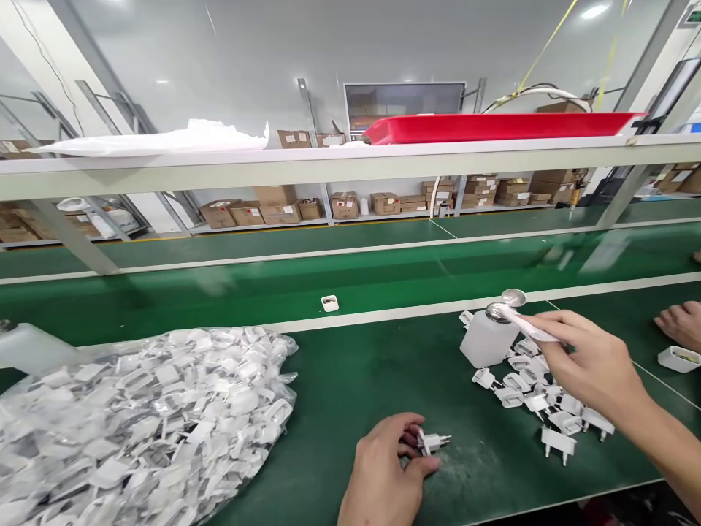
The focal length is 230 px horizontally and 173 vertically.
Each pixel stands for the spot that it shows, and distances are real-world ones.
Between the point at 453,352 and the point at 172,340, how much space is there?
51.3cm

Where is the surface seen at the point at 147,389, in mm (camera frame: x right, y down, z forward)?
(-309, 259, 392)

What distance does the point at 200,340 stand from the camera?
17.30 inches

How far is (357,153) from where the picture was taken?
0.345 meters

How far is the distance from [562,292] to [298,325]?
608 millimetres

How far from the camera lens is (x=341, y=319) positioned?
19.21 inches

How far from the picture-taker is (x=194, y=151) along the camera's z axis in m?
0.324

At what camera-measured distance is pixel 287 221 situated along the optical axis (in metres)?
3.243

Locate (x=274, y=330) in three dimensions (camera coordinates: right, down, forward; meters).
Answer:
(-0.154, 0.187, 0.497)

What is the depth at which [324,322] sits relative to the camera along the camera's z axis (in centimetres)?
49.0

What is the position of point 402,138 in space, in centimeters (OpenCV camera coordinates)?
(8.0, -25.1, 34.0)

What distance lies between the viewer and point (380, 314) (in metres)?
0.489

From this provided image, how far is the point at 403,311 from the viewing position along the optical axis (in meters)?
0.491

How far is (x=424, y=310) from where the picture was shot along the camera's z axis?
19.35 inches
